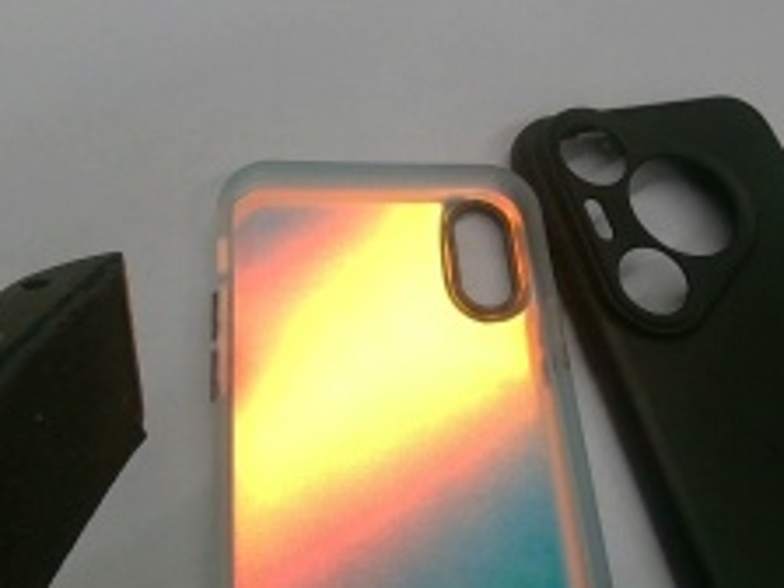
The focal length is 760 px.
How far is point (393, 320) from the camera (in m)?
0.170
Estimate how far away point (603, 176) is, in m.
0.193
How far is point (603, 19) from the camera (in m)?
0.231
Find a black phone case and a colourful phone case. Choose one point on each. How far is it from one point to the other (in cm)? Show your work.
Black phone case: at (757, 432), depth ≈ 16.4 cm
Colourful phone case: at (393, 449), depth ≈ 15.7 cm
Offset in the image plane ≈ 7.9 cm
Depth offset = 16.4 − 15.7 = 0.7 cm
Straight-line distance = √(offset in the image plane² + depth offset²) = √(7.9² + 0.7²) = 7.9 cm
